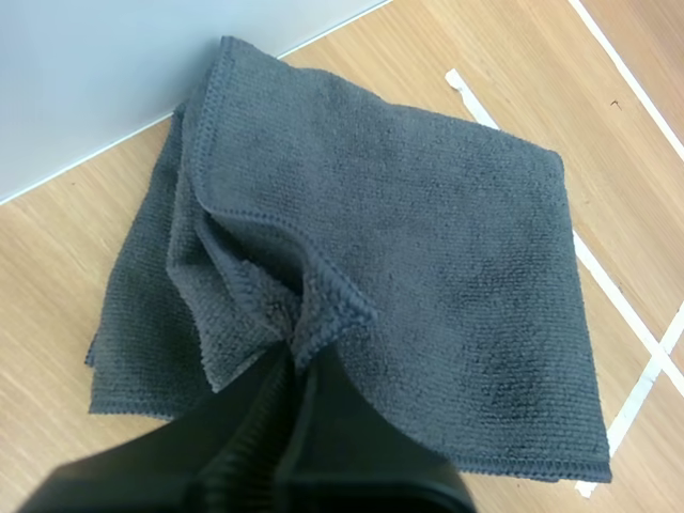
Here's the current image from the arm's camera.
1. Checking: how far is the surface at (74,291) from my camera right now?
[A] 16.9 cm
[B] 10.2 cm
[A]
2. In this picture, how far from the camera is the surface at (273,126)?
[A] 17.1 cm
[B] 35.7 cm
[A]
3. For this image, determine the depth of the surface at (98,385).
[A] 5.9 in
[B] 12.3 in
[A]
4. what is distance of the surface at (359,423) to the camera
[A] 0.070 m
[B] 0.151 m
[A]
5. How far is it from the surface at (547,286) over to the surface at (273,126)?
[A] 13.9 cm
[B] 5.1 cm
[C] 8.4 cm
[A]
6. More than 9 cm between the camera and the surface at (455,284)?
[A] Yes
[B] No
[A]
